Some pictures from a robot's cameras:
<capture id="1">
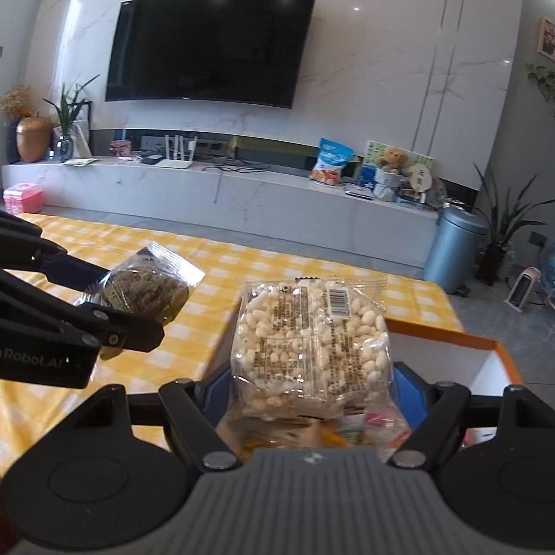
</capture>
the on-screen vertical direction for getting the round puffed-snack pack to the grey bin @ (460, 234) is up
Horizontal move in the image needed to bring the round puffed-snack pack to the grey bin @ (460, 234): right.
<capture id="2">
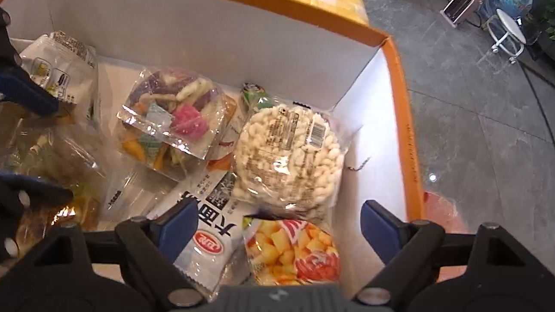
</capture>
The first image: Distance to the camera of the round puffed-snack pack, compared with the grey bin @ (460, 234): closer.
